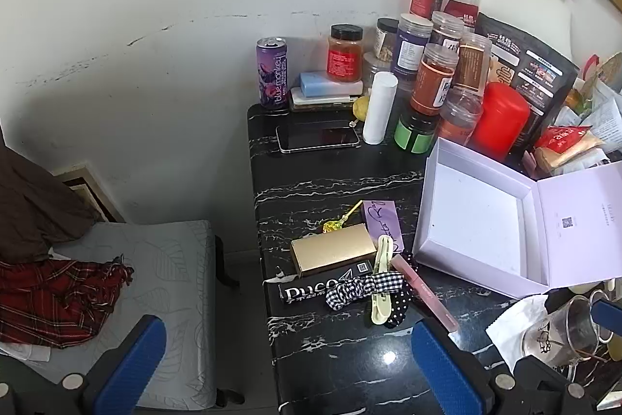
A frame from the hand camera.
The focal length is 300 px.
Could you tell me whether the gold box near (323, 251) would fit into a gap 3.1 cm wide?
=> Nope
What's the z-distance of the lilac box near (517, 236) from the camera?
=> 40.1 cm
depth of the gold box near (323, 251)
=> 36.0 cm
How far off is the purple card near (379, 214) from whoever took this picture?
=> 41.2 cm
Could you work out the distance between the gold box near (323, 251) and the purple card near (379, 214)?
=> 11.4 cm
